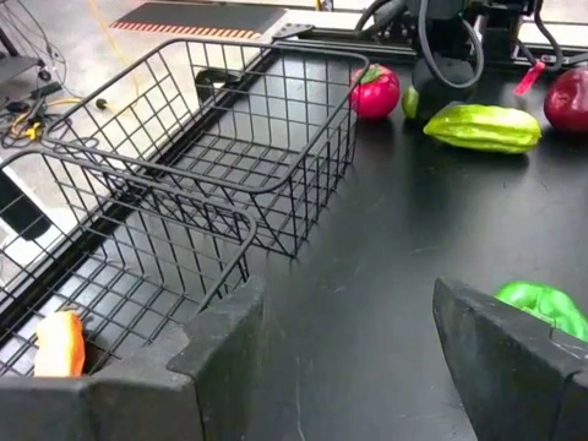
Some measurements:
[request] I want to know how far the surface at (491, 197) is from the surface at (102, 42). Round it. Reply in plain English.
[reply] Straight-line distance, the surface at (491, 197) to the surface at (102, 42): 382 cm.
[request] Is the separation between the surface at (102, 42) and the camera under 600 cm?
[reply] yes
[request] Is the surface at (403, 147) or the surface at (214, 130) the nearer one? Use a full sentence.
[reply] Of the surface at (403, 147) and the surface at (214, 130), the shallower in depth is the surface at (403, 147).
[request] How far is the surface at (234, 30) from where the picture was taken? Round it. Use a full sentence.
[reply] From the lens, the surface at (234, 30) is about 312 cm away.
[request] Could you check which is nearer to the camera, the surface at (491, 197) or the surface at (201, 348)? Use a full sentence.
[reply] Comparing the surface at (491, 197) and the surface at (201, 348), the smaller distance from the camera belongs to the surface at (201, 348).
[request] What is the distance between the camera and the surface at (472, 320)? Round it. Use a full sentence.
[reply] The camera sees the surface at (472, 320) at a depth of 8 cm.
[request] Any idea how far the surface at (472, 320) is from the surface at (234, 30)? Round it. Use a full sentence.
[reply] Taking depth into account, the surface at (472, 320) and the surface at (234, 30) are 343 cm apart.
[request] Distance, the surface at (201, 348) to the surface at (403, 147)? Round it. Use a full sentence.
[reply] A string stretched from the surface at (201, 348) to the surface at (403, 147) would measure 47 cm.
